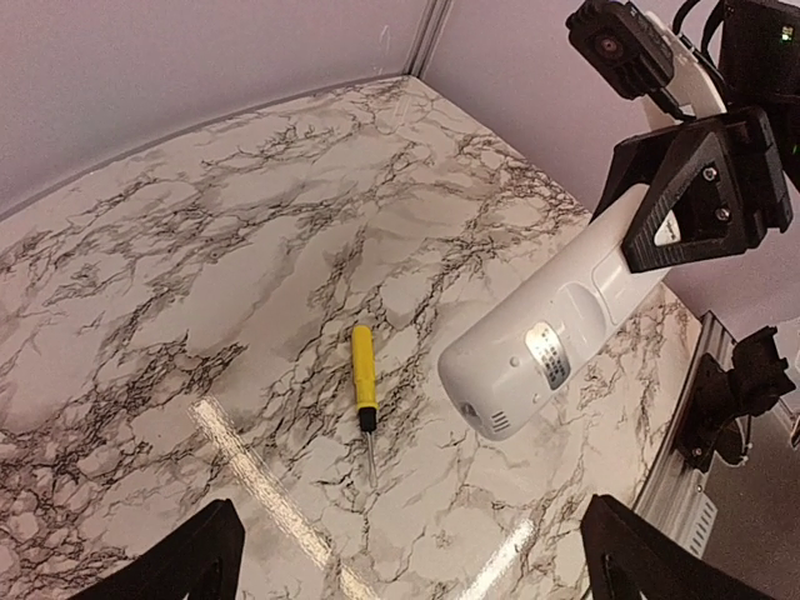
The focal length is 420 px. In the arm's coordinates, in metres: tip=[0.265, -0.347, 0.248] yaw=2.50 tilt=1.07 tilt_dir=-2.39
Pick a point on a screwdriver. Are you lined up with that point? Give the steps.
Screwdriver: at (363, 336)
Going straight down, the gripper lands at: (320, 555)
Gap right in the image ≈ 0.023 m
Gap up in the image ≈ 0.190 m
Image right, in the arm's axes = (cos(yaw), sin(yaw)) = (cos(2.50), sin(2.50)) = (-0.801, 0.598)
Image up, in the arm's axes = (-sin(yaw), cos(yaw)) = (-0.598, -0.801)
Move = gap right · image right + gap up · image up = 0.023 · (-0.801, 0.598) + 0.190 · (-0.598, -0.801) = (-0.132, -0.138) m
New position = tip + move = (0.265, -0.347) + (-0.132, -0.138) = (0.133, -0.485) m
Distance to move = √((-0.132)² + (-0.138)²) = 0.191 m
Lined up (within 0.02 m)? 0.191 ≥ 0.02, so no
